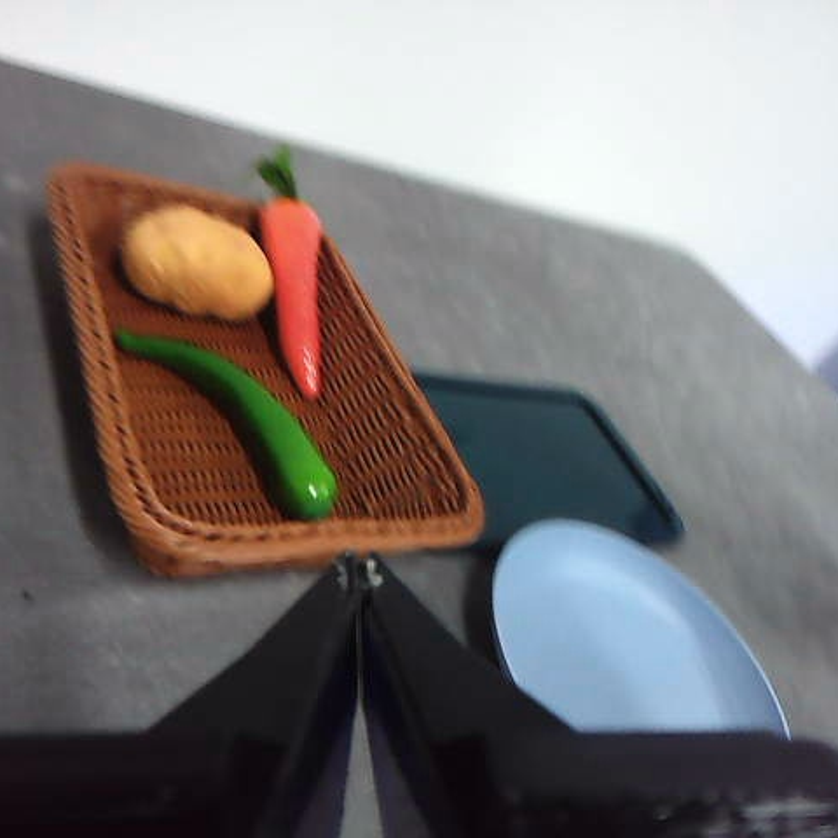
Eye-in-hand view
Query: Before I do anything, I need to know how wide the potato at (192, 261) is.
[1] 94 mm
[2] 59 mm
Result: [2] 59 mm
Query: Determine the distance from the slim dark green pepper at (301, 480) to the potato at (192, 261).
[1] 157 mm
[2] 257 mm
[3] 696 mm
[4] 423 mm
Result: [1] 157 mm
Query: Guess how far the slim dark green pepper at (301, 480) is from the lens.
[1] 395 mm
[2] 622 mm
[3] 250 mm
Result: [1] 395 mm
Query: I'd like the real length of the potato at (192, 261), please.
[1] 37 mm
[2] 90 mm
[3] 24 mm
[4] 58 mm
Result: [2] 90 mm
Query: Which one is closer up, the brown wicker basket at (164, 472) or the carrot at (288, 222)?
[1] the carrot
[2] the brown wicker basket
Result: [2] the brown wicker basket
